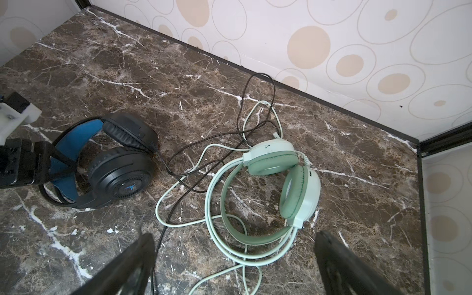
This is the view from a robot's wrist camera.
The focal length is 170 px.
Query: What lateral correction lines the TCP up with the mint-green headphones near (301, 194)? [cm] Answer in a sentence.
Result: Compared with the fingertips, the mint-green headphones near (301, 194) sits off to the side by 11 cm right.
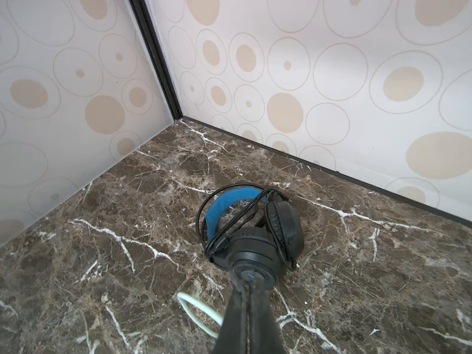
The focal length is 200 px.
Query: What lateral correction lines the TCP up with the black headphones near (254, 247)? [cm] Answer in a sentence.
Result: Compared with the fingertips, the black headphones near (254, 247) sits off to the side by 1 cm right.
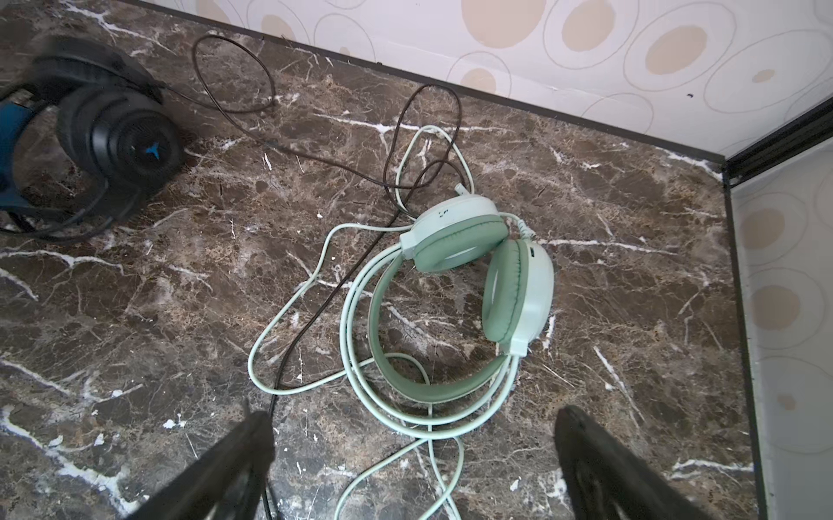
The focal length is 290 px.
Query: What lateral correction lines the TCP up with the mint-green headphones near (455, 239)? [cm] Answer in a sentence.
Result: Compared with the fingertips, the mint-green headphones near (455, 239) sits off to the side by 4 cm right.
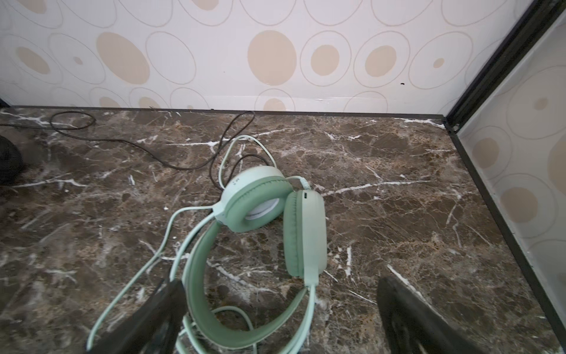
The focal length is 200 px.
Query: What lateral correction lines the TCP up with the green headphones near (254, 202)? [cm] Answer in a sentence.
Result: Compared with the fingertips, the green headphones near (254, 202) sits off to the side by 3 cm left.
